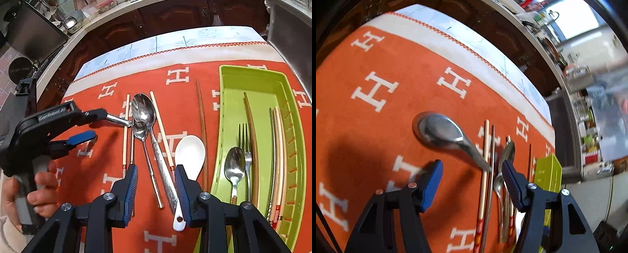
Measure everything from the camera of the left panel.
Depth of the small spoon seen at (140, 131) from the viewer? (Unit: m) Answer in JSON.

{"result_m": 0.230}

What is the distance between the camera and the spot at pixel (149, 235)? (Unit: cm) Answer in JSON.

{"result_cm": 15.2}

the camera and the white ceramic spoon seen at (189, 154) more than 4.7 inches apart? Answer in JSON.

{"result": true}

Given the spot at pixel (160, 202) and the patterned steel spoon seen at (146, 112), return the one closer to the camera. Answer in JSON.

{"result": "spot at pixel (160, 202)"}

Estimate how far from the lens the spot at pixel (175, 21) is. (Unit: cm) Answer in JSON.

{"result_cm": 62.5}

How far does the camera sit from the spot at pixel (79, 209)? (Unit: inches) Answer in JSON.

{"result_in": 2.4}

